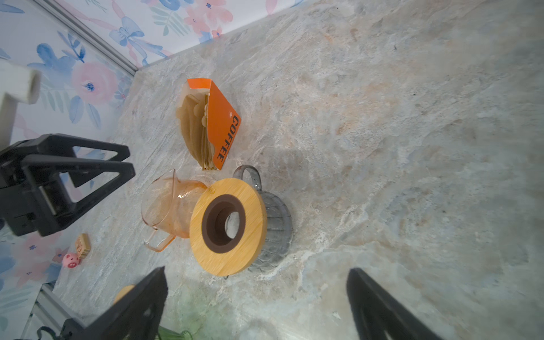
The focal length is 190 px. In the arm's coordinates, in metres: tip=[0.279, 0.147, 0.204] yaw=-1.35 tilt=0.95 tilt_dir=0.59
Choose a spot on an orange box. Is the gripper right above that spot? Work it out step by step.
Orange box: at (223, 121)
Spot straight below the gripper: (320, 263)
Error right in the image ≈ -0.133 m
Error up in the image ≈ 0.220 m
Image right, in the arm's axes = (cos(yaw), sin(yaw)) = (cos(-1.35), sin(-1.35)) = (0.219, -0.976)
Image up, in the arm's axes = (-sin(yaw), cos(yaw)) = (0.976, 0.219)
Move = error right * image right + error up * image up = -0.133 * (0.219, -0.976) + 0.220 * (0.976, 0.219) = (0.186, 0.178) m
Goal = tip + move = (0.279, 0.147) + (0.186, 0.178) = (0.465, 0.325) m
Length of the move = sqrt(0.186^2 + 0.178^2) = 0.257 m
Lined up (within 0.02 m)? 0.257 >= 0.02, so no
